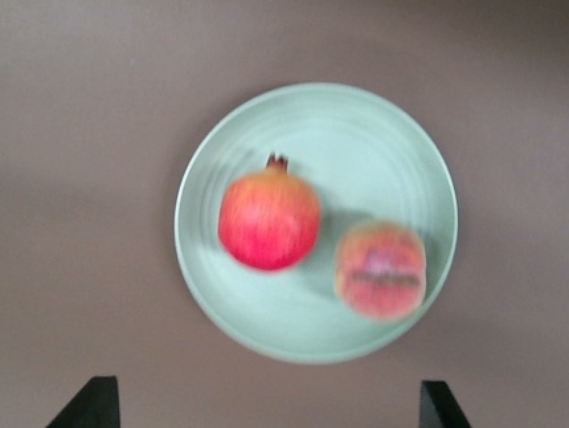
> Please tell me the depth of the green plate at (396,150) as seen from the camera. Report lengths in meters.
0.413 meters
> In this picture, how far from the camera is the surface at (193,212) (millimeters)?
418 millimeters
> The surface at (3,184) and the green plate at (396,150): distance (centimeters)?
32.2 centimeters
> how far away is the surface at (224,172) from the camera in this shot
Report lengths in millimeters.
418 millimeters
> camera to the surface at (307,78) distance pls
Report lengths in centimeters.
41.0 centimeters
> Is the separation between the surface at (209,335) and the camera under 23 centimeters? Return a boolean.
False
